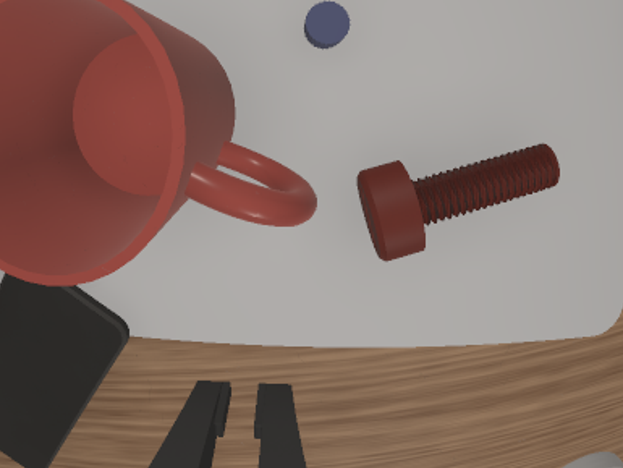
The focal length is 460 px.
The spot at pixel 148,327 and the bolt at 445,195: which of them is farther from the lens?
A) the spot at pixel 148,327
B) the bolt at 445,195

A)

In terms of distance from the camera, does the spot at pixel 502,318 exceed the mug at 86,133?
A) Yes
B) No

A)

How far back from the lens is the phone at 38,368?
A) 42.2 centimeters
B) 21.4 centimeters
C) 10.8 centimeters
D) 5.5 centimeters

B)

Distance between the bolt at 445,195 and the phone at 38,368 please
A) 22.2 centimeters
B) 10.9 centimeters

A)

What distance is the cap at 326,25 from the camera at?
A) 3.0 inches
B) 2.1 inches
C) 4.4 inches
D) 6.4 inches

D)

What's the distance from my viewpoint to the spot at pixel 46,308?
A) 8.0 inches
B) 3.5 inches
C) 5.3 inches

A)

